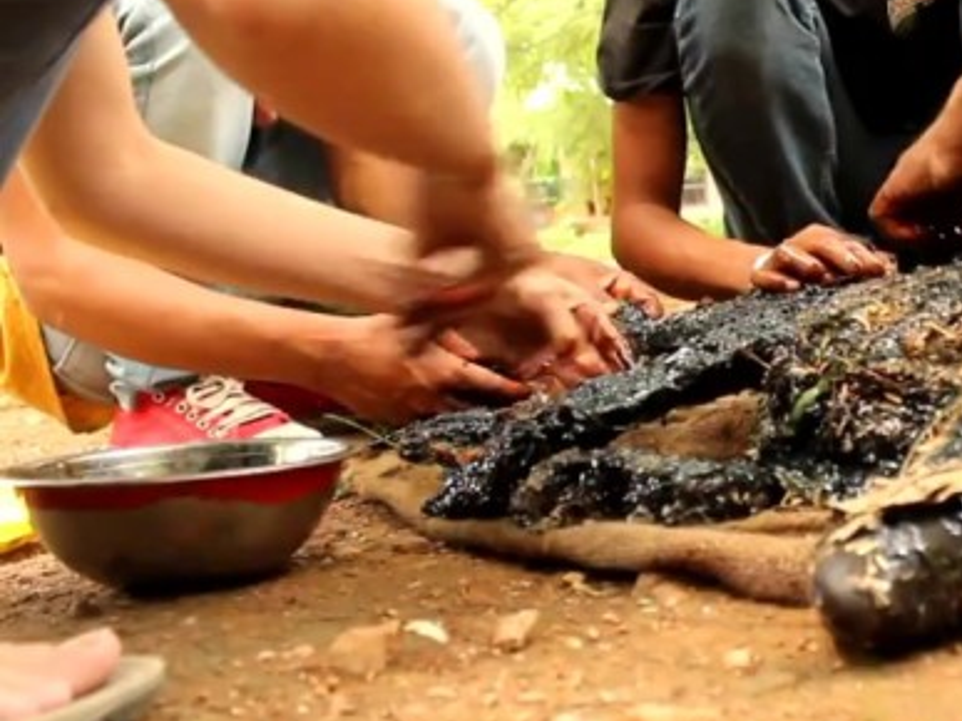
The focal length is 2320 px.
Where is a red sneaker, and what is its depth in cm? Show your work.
Pixel: (202, 416)
Opposite edges: (113, 421), (314, 431)
Apparent span = √((314 - 113)² + (431 - 421)²) = 201 px
Actual span ≈ 20.7 cm
Depth = focal length × actual span / apparent span = 2320 × 20.7 / 201 = 238.9 cm
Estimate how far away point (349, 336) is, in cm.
221.8
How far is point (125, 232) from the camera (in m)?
2.04
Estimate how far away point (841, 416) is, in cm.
182.9
